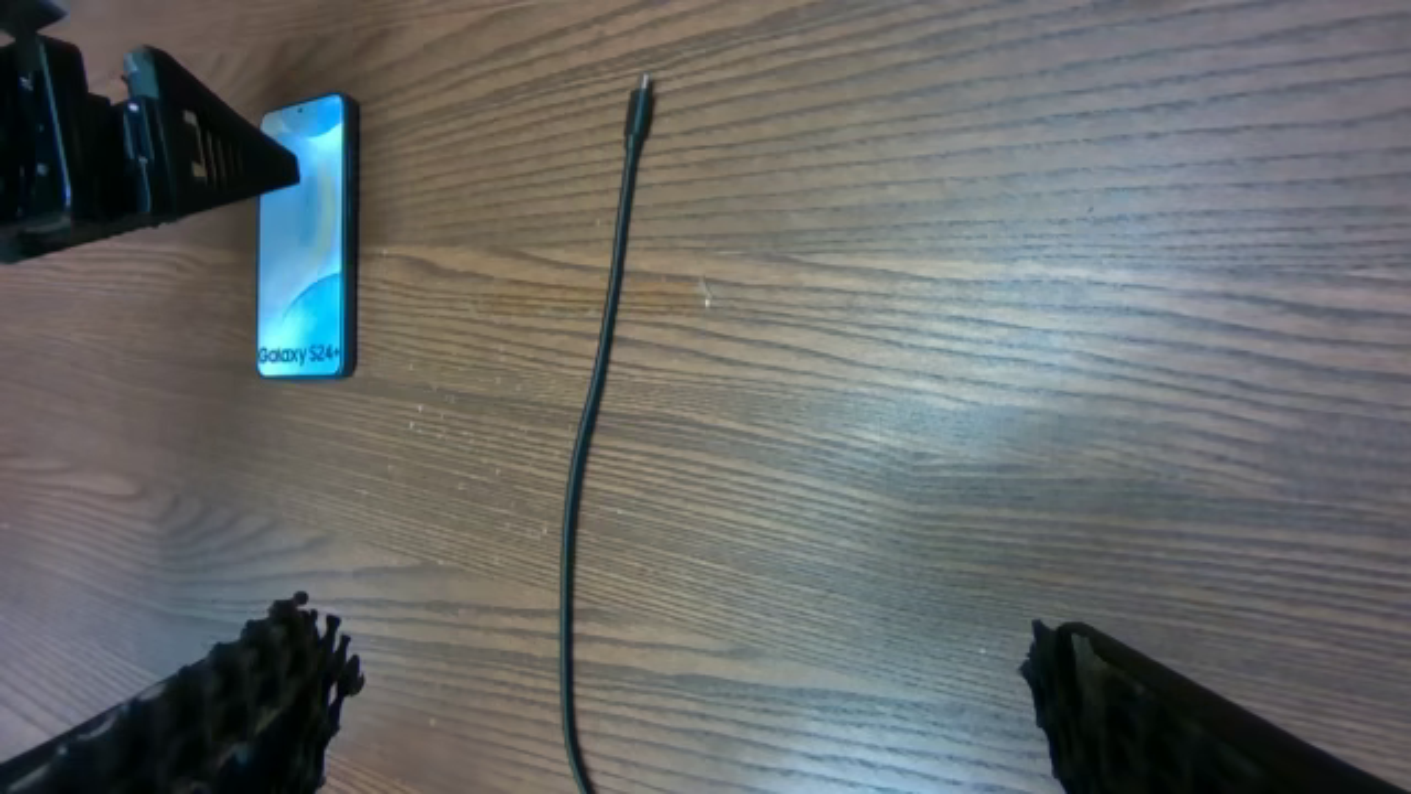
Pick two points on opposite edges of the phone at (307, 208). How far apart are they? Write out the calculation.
Real size ~ 15.5 cm
Endpoints: (305, 378), (309, 100)
Size in the image = sqrt((309 - 305)**2 + (378 - 100)**2) = 278 px
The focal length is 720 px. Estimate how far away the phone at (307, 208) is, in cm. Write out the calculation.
Distance from the camera = focal length * real size / size in the image = 720 * 15.5 / 278 = 40.1 cm
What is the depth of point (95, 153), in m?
0.278
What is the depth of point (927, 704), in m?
0.268
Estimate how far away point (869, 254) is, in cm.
27.9
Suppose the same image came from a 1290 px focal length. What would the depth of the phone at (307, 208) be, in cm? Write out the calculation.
Distance from the camera = focal length * real size / size in the image = 1290 * 15.5 / 278 = 71.9 cm
